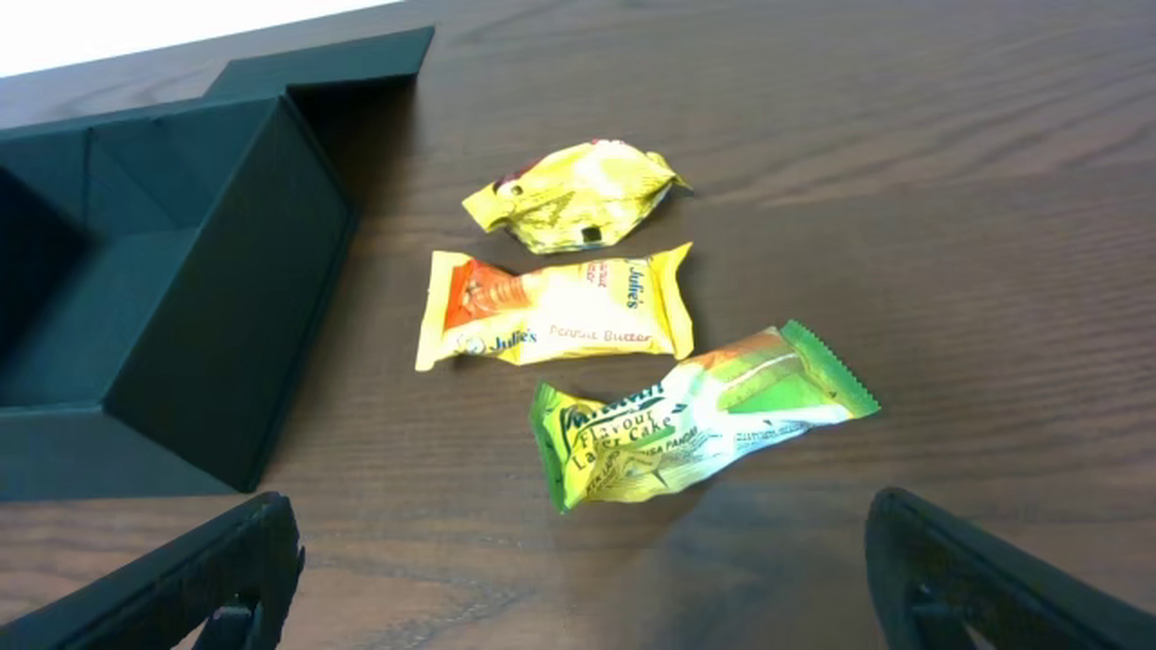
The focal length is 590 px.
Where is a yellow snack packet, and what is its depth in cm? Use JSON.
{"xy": [591, 307], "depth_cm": 25.2}
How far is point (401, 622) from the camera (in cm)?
20.3
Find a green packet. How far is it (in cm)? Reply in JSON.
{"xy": [748, 394], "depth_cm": 20.9}
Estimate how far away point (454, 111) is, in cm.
40.3
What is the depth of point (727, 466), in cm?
21.7
